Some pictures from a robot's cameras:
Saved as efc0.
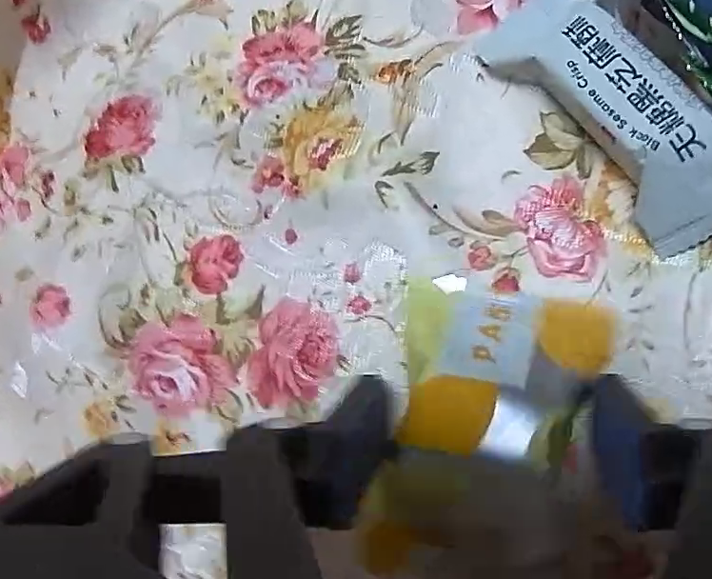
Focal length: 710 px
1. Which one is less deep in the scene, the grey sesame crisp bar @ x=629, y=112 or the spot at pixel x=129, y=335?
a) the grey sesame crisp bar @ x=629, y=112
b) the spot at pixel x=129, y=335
a) the grey sesame crisp bar @ x=629, y=112
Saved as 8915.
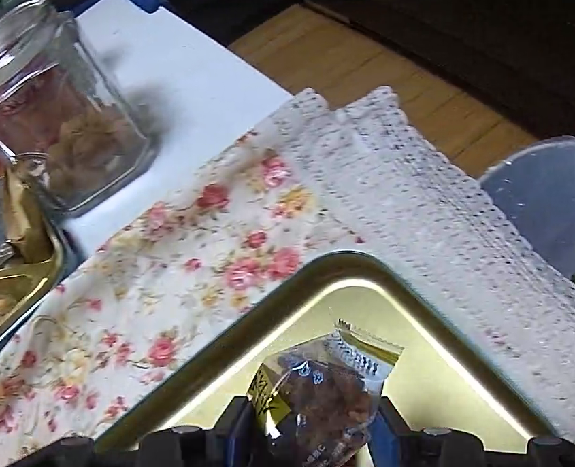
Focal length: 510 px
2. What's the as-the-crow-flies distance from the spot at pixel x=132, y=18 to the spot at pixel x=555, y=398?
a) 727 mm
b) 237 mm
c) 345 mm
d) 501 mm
a) 727 mm
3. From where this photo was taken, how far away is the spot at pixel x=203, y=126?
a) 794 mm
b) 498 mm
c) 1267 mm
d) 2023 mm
b) 498 mm
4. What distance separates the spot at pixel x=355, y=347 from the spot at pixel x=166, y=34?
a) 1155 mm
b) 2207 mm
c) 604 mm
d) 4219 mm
c) 604 mm
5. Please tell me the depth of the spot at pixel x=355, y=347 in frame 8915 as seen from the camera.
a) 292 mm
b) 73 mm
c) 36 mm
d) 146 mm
d) 146 mm
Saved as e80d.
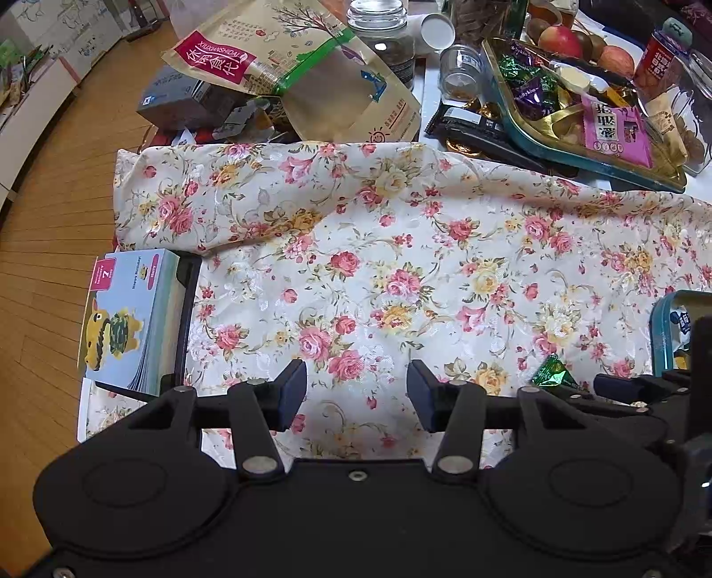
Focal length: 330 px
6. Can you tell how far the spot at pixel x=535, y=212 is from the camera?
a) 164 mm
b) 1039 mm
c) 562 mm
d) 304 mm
d) 304 mm
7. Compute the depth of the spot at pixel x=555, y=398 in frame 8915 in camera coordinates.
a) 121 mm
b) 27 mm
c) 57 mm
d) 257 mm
d) 257 mm
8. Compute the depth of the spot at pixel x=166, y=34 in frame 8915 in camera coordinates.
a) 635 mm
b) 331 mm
a) 635 mm
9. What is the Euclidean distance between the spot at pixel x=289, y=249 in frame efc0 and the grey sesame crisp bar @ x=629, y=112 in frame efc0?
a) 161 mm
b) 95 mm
b) 95 mm
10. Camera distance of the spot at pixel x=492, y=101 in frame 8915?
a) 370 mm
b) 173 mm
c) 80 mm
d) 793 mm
d) 793 mm
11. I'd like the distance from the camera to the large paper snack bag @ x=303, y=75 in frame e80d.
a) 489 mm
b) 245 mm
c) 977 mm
b) 245 mm
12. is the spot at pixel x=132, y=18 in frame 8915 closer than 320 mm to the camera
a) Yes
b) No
b) No
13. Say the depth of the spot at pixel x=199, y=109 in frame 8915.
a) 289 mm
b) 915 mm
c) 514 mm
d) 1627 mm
c) 514 mm
